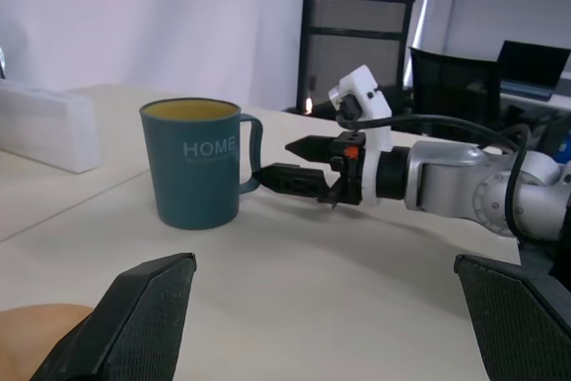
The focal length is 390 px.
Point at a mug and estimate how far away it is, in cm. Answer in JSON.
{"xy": [191, 133], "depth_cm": 29.7}
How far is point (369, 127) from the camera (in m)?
0.303
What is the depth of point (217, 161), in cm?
32.0
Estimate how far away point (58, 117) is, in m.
0.413
